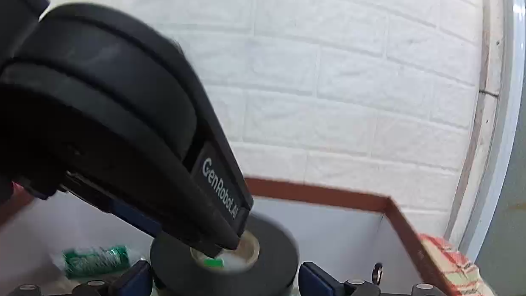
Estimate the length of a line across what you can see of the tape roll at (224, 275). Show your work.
Real size: about 6.6 cm
Opposite edges: (158, 290), (299, 260)
Size in the image = sqrt((299 - 158)^2 + (290 - 260)^2) = 144 px
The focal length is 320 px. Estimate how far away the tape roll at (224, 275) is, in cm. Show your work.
Depth = focal length * real size / size in the image = 320 * 6.6 / 144 = 14.7 cm
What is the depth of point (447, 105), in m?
0.405
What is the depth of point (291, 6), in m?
0.367
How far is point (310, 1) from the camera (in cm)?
36.4
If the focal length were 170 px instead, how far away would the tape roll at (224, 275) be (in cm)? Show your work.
Depth = focal length * real size / size in the image = 170 * 6.6 / 144 = 7.8 cm
